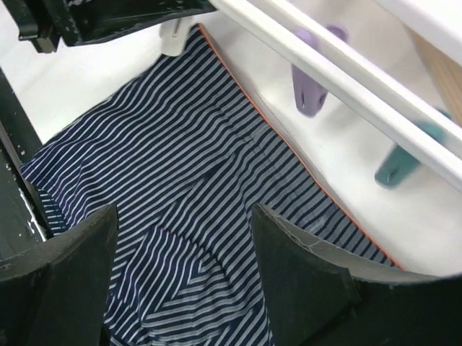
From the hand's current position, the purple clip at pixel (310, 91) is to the right.
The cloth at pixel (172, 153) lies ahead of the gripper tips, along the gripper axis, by 4.2 inches.
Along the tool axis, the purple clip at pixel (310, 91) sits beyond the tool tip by 2.8 inches.
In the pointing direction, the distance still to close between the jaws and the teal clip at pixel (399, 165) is 2.1 inches.
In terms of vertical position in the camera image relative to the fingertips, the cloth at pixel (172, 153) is further up.
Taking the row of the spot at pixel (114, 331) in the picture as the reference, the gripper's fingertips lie above it.
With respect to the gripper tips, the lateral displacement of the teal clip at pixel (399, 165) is 5.6 inches right.
